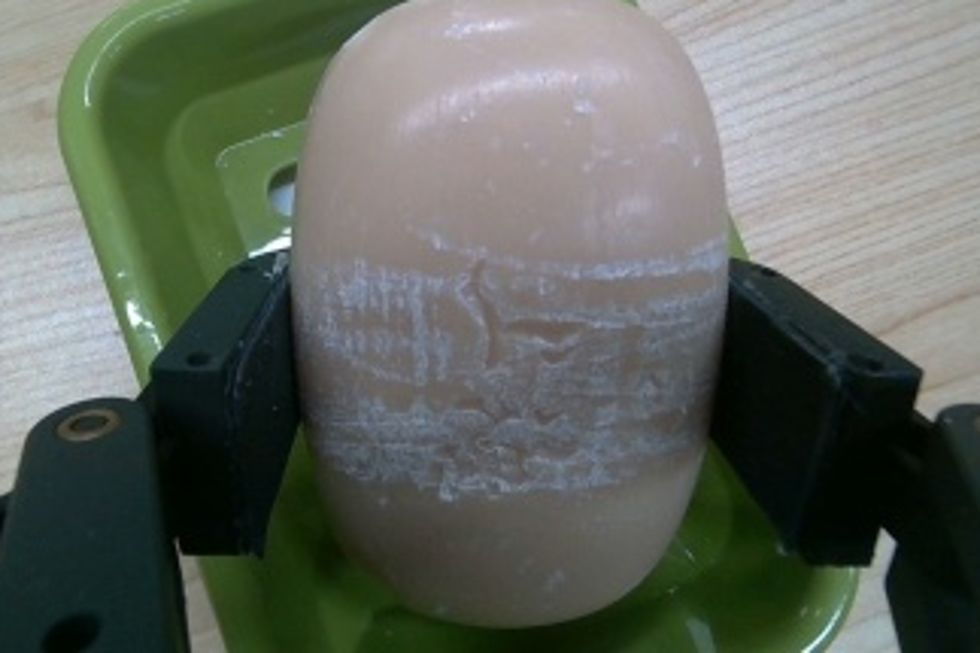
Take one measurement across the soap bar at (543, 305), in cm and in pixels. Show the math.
Actual span ~ 4.8 cm
Edges: (292, 305), (723, 305)
Span in the image = 723 - 292 = 431 px
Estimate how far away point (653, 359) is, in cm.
7.0
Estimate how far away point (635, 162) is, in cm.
6.4
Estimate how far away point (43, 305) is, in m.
0.13
